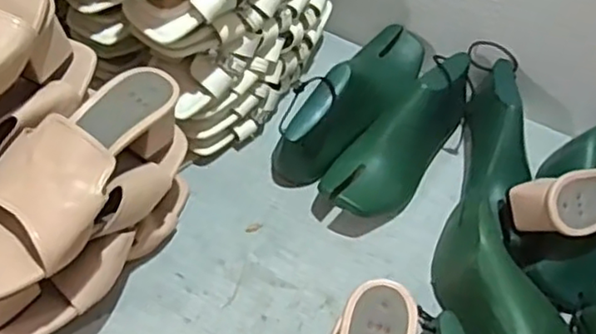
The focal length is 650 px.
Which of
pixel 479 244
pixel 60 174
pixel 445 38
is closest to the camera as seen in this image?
pixel 60 174

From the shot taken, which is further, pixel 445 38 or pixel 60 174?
pixel 445 38

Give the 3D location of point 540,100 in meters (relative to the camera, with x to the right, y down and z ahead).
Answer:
(0.274, -0.076, 0.738)

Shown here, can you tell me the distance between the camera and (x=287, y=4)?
66.8 cm

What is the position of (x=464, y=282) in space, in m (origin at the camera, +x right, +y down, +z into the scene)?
(0.154, 0.106, 0.600)

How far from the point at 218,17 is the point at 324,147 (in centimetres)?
17.2

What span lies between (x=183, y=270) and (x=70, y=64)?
0.224 meters

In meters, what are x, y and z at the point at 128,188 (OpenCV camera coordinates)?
(-0.140, 0.018, 0.534)

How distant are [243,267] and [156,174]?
0.457 ft

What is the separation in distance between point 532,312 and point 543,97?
0.897 ft

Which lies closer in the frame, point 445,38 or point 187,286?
point 187,286

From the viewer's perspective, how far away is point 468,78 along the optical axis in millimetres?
746

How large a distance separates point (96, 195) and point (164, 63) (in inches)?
8.40

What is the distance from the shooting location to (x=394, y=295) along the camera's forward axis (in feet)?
1.665

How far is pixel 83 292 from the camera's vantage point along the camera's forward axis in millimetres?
531

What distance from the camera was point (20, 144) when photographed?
0.487 m

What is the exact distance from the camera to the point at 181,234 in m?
0.657

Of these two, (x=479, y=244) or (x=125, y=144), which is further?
(x=479, y=244)

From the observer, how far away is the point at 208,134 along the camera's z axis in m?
0.670

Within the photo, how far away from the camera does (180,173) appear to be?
684 mm

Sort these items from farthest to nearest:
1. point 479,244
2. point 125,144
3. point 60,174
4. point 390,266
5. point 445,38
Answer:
1. point 445,38
2. point 390,266
3. point 479,244
4. point 125,144
5. point 60,174

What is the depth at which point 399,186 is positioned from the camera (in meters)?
0.686

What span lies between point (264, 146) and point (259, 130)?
0.021 m
